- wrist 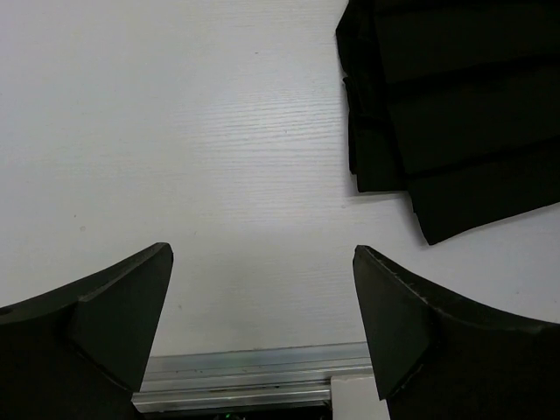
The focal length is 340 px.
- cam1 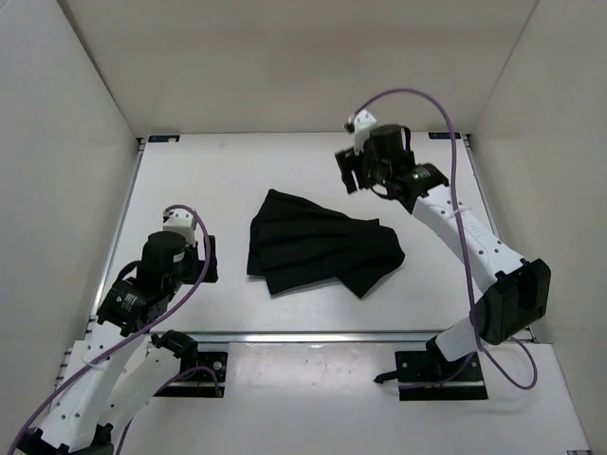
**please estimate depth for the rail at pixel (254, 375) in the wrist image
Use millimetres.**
330 mm.

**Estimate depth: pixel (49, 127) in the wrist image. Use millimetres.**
334 mm.

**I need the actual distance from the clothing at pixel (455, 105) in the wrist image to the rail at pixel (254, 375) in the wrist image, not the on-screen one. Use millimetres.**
321 mm.

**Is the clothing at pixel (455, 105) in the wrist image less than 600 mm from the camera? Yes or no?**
Yes.

